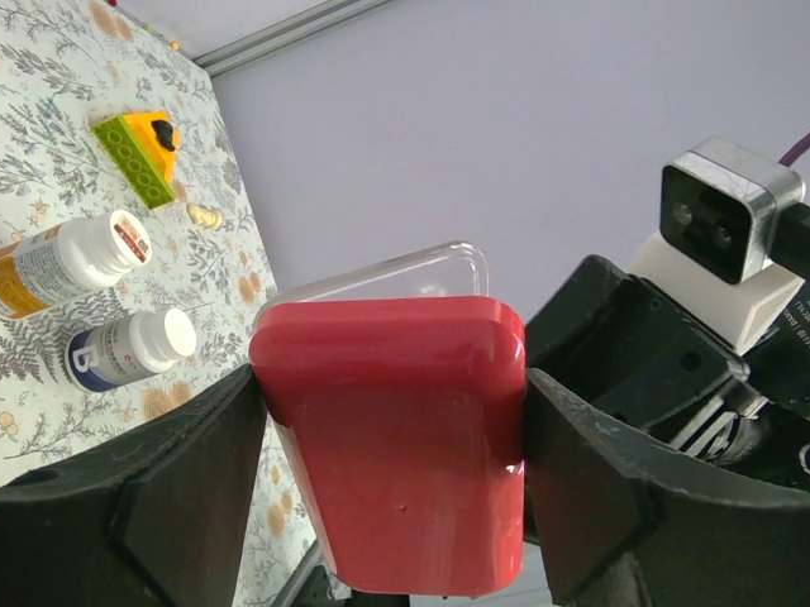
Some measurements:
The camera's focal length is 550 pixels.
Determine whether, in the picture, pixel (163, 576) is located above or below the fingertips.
below
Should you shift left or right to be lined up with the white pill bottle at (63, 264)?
left
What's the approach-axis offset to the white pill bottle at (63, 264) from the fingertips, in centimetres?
15.9 cm
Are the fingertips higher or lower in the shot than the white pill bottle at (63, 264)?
lower
